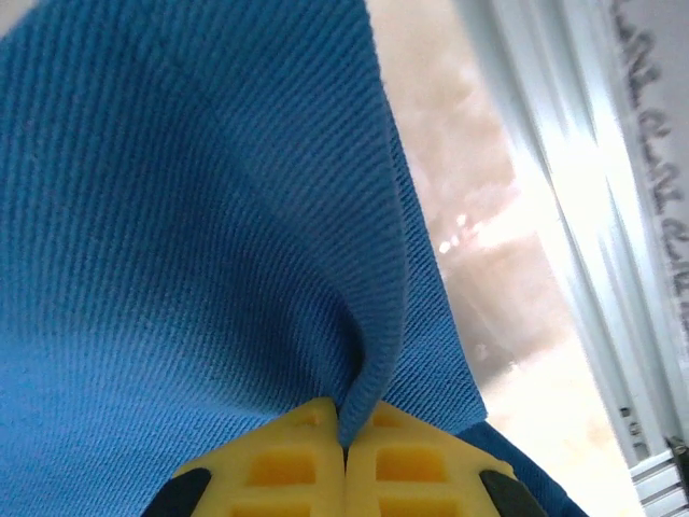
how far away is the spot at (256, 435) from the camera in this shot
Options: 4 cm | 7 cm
7 cm
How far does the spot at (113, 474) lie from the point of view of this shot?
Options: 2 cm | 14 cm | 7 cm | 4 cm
14 cm
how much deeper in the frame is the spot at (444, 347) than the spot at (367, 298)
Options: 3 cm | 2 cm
3 cm
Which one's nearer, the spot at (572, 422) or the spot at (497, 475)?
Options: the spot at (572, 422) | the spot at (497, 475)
the spot at (497, 475)
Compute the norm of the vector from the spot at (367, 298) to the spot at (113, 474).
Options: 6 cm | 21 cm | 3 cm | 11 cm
11 cm
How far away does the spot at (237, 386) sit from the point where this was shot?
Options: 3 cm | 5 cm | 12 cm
12 cm
